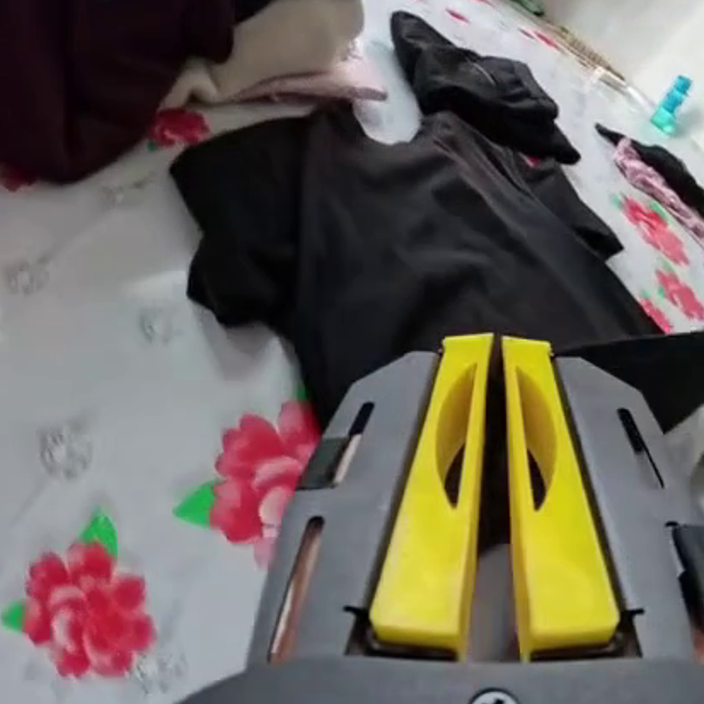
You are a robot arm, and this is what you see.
Between the spot at (80, 334) and the spot at (196, 14), the greater distance from the camera belongs to the spot at (196, 14).
From where the picture was taken, the spot at (703, 437) is about 22.2 inches away.
Going straight from the spot at (196, 14) to the spot at (687, 150) covers 74.1 inches.
The distance from the camera to the spot at (687, 150) comes out to 58.9 inches.
The spot at (236, 442) appears at a camera distance of 14.7 inches.
Seen from the camera, the spot at (362, 263) lies at a depth of 19.6 inches.
The distance between the lens and the spot at (619, 50) is 67.9 inches.
The distance from the spot at (619, 50) to the spot at (362, 263) is 84.6 inches.
